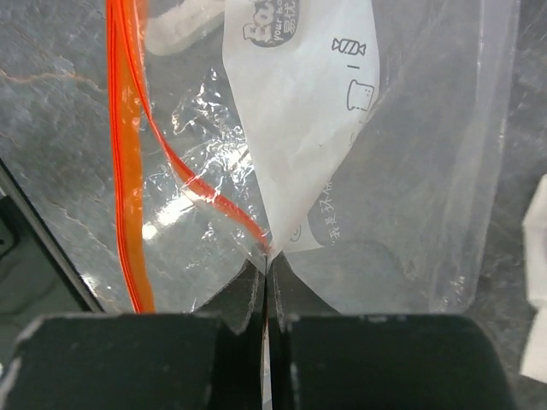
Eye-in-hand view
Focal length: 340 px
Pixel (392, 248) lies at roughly 12.0 inches from the camera.
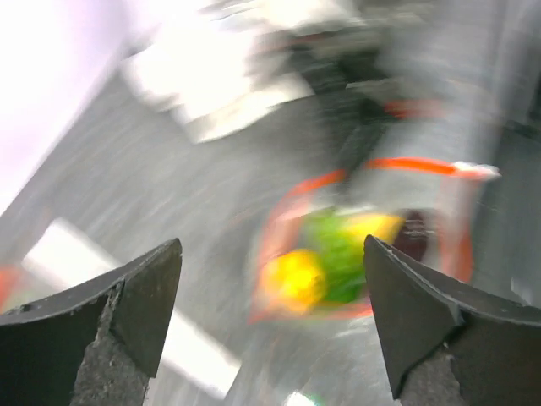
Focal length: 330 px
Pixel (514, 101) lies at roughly 20.7 inches from the camera.
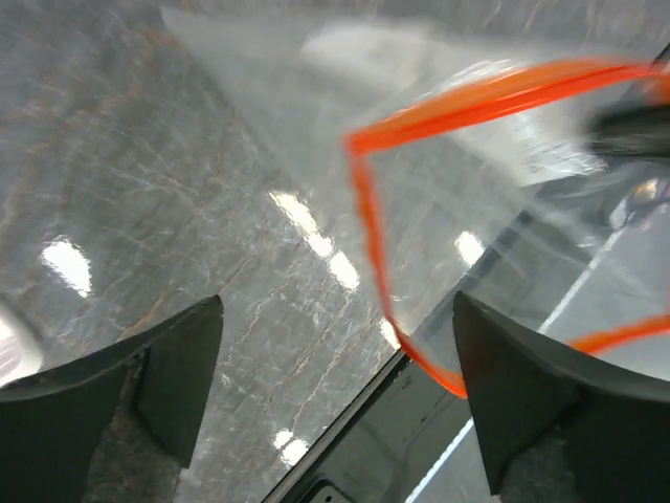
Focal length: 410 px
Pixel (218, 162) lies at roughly 11.0 inches from the camera.
